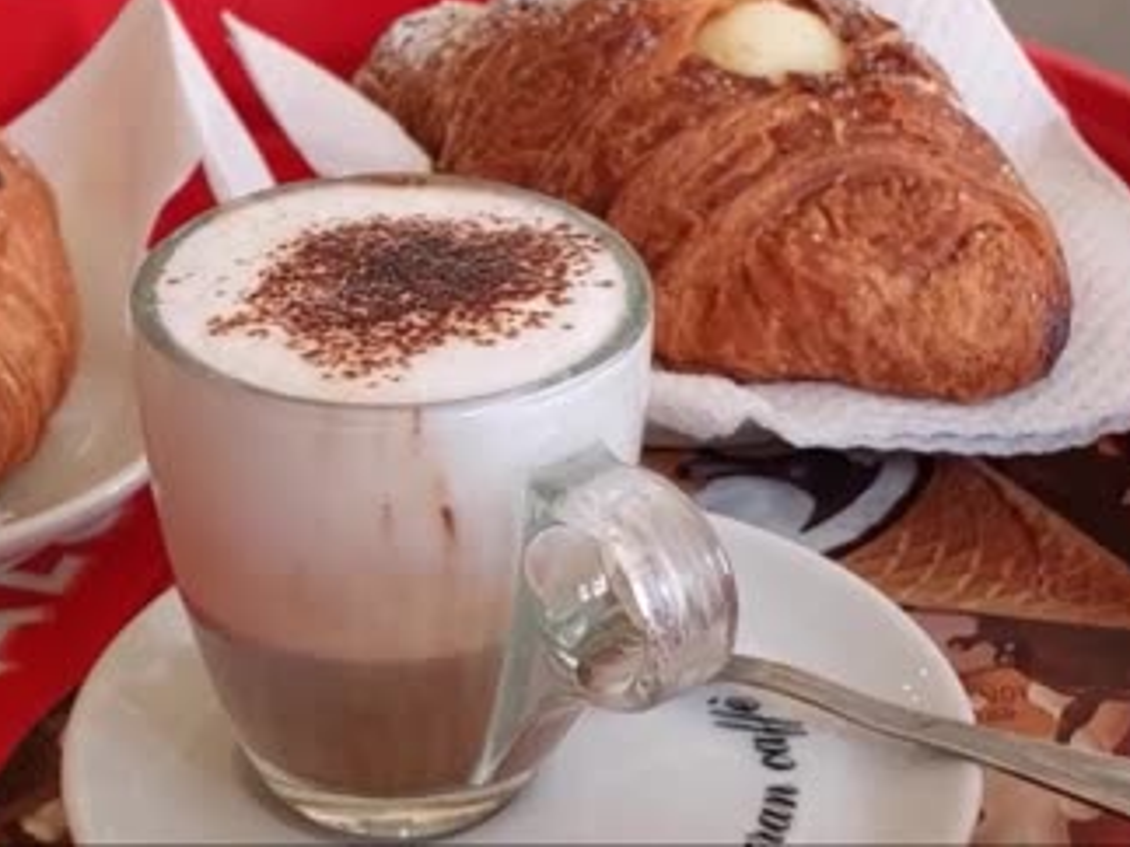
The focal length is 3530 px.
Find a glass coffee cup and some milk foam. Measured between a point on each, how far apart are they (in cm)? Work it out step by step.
Glass coffee cup: pixel (414, 491), depth ≈ 48.9 cm
Milk foam: pixel (428, 372), depth ≈ 49.0 cm
Gap across the image ≈ 1.7 cm
Depth gap = 49.0 − 48.9 = 0.1 cm
Distance = √(gap across the image² + depth gap²) = √(1.7² + 0.1²) = 1.7 cm
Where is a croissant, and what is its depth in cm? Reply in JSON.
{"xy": [746, 166], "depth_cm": 68.6}
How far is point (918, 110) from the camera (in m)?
0.695
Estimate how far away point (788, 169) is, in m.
0.685
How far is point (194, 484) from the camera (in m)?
0.507
